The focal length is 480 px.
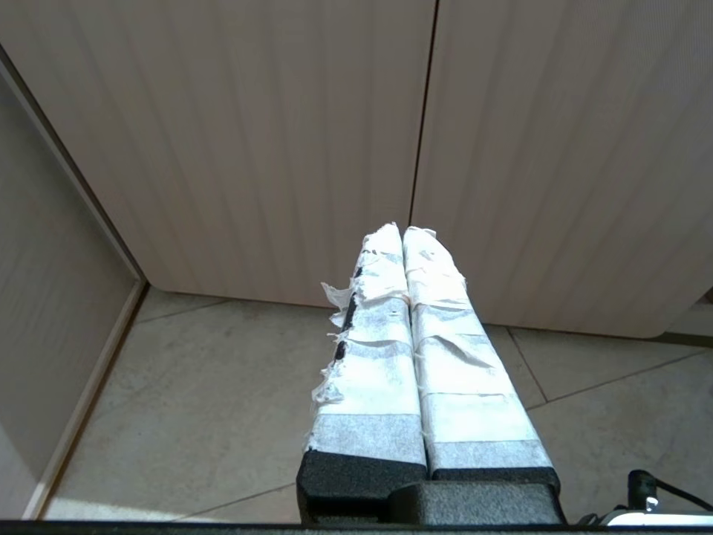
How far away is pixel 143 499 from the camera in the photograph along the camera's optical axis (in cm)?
68.6

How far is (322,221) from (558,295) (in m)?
0.365

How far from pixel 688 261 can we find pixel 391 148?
0.416 metres

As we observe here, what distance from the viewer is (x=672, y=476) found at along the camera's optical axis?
27.65 inches

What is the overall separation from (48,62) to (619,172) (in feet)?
1.950

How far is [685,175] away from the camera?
0.507m

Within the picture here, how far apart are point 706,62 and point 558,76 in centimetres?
11.8

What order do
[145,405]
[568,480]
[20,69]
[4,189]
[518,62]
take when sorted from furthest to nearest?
[145,405] > [568,480] > [4,189] > [20,69] > [518,62]

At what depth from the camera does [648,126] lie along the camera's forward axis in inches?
18.32

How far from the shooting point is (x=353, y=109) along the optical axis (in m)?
0.488

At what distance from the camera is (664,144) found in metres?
0.479

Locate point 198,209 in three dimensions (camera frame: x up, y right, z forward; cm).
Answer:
(7.7, -20.9, 64.6)

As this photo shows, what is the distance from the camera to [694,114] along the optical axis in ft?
1.474

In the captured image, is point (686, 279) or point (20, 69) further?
point (686, 279)

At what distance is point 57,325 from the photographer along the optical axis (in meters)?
0.672

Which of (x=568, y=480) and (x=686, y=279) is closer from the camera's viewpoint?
(x=686, y=279)

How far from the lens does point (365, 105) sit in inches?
19.03

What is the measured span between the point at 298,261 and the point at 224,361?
0.234 meters

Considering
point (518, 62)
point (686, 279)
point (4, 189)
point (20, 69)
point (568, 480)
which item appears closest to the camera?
point (518, 62)

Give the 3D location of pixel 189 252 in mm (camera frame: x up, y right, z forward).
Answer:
(23, -251, 734)

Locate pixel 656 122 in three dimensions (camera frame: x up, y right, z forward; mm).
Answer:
(138, 286, 460)

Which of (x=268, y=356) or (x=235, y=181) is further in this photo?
(x=268, y=356)

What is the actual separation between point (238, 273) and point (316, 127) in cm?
33.1
